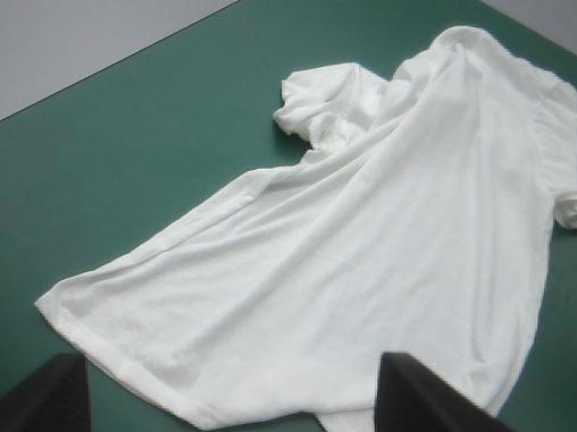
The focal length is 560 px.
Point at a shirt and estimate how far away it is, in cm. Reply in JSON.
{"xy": [373, 261], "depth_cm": 56.2}
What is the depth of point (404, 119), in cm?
64.4
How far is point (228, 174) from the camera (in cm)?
62.6
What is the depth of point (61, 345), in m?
0.52
